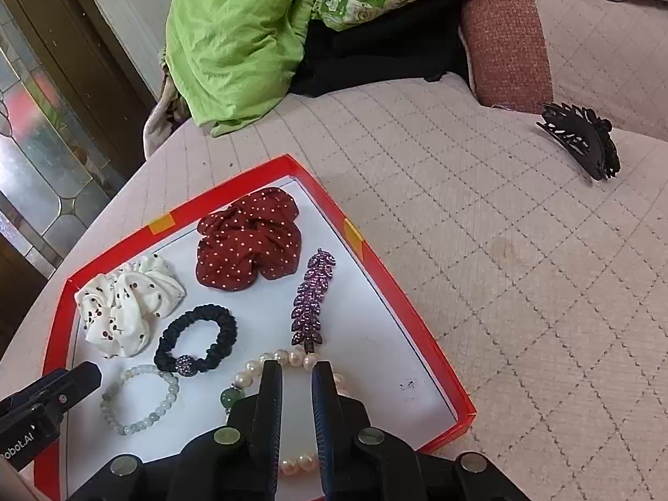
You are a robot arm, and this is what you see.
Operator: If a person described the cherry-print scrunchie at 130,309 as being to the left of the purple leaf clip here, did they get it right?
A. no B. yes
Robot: B. yes
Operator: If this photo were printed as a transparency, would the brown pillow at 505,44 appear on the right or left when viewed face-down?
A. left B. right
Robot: A. left
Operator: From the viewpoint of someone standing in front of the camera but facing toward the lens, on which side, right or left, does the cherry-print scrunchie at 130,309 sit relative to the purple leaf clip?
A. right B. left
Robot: A. right
